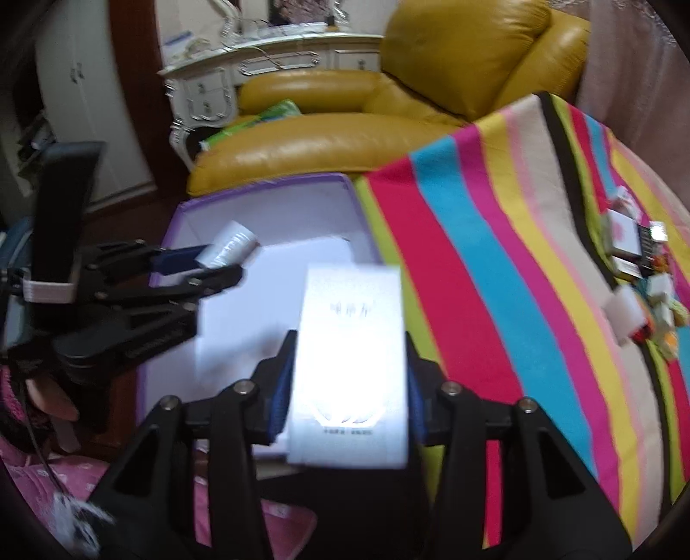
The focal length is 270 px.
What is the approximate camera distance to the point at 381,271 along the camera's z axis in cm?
10.9

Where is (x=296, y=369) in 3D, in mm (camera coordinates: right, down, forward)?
(-19, 35, 87)

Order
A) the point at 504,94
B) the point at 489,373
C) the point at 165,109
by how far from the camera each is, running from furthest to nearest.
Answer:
the point at 165,109
the point at 504,94
the point at 489,373

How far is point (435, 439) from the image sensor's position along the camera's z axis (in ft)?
0.213

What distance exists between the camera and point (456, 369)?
0.602 ft

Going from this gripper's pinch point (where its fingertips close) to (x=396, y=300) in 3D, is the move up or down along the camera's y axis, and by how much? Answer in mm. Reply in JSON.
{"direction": "up", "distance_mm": 24}

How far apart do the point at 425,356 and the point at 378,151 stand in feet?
0.937

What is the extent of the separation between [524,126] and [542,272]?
0.214m

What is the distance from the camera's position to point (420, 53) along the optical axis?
1.481 ft

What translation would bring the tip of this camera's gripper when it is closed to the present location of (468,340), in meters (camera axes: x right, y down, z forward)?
(0.098, 0.024, 0.069)

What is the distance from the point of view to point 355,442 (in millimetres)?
72

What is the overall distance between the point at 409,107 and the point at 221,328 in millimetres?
653

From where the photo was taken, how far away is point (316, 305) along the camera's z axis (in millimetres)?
100

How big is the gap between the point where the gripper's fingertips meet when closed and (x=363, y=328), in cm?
3.7

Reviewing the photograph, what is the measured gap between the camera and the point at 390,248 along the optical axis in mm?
261

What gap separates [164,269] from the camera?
154mm

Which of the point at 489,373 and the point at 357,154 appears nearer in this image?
the point at 489,373

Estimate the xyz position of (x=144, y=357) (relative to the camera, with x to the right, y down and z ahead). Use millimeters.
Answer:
(-94, 41, 89)

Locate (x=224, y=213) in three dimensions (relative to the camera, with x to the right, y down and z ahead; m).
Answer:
(-0.170, -0.074, 0.325)

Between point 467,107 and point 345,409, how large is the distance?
0.549 m

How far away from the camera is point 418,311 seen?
217 millimetres

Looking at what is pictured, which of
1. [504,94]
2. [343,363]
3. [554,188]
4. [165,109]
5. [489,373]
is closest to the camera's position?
[343,363]

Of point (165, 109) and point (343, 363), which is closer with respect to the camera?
point (343, 363)

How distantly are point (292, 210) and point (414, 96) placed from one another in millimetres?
511

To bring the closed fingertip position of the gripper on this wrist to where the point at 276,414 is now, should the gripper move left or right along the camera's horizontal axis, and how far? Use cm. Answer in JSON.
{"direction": "left", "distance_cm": 2.4}

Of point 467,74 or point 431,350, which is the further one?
point 467,74

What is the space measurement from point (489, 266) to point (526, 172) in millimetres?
178
